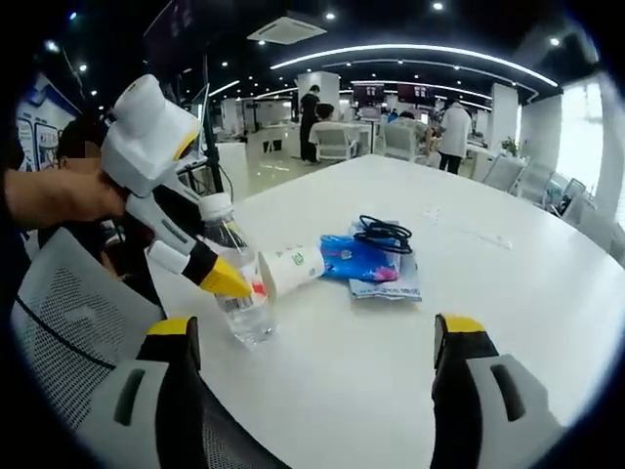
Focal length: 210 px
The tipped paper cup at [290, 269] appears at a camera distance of 0.9 ft.
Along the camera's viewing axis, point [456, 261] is 1.1 ft out.
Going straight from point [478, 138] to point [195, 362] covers 20.4 ft.
